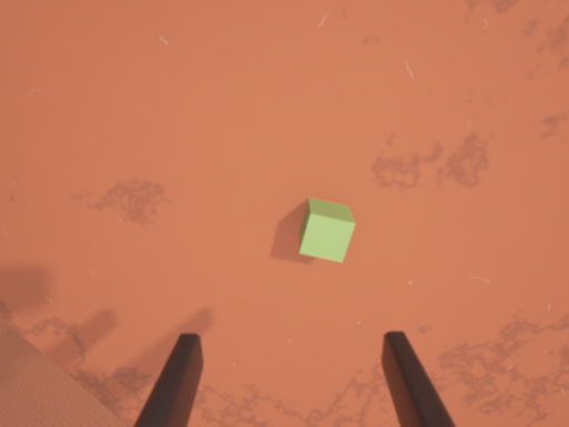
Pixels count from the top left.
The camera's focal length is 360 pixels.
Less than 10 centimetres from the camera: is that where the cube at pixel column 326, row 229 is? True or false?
False
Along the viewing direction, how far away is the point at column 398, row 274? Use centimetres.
25.1 centimetres
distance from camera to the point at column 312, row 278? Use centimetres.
25.4 centimetres
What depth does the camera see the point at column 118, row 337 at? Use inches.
10.9 inches
